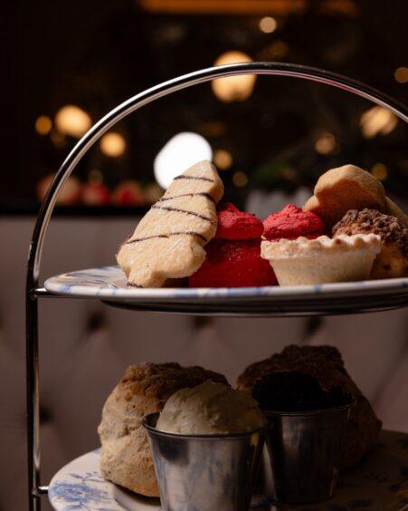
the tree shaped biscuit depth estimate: 22 in
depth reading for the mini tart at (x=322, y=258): 21 in
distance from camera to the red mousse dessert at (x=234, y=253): 22 in
